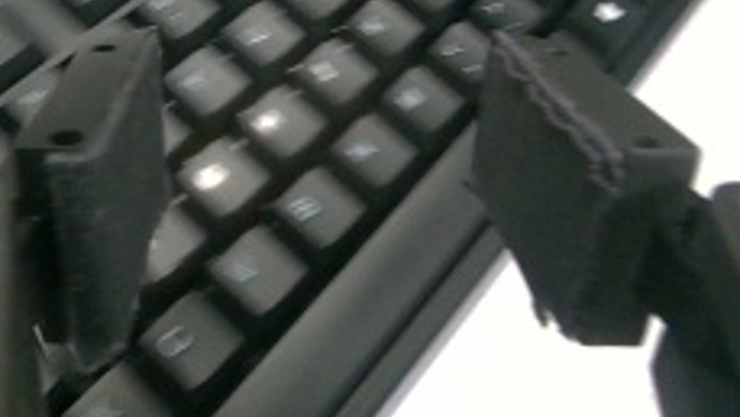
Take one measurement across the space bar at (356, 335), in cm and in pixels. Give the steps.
Physical span ≈ 1.6 cm
Opposite edges: (318, 301), (378, 354)
Span in pixels = √((378 - 318)² + (354 - 301)²) = 80 px
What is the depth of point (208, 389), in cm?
13.0
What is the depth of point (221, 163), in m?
0.149
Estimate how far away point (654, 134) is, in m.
0.083
